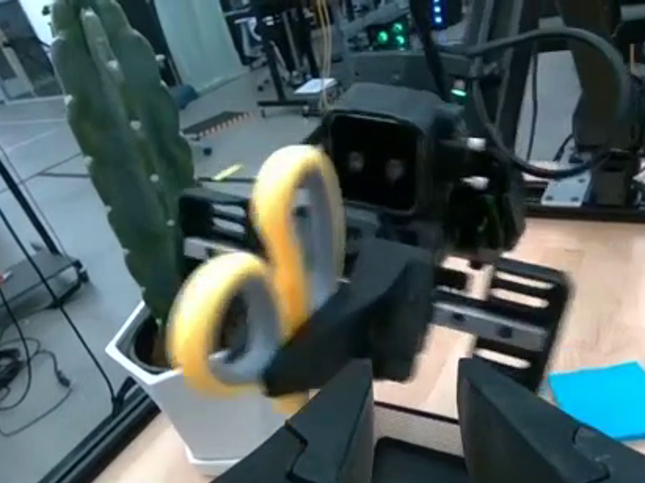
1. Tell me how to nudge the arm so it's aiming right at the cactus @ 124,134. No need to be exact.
You'd go 149 mm to the left and 39 mm up.
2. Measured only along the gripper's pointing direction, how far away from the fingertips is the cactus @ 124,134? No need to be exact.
Close to 209 mm.
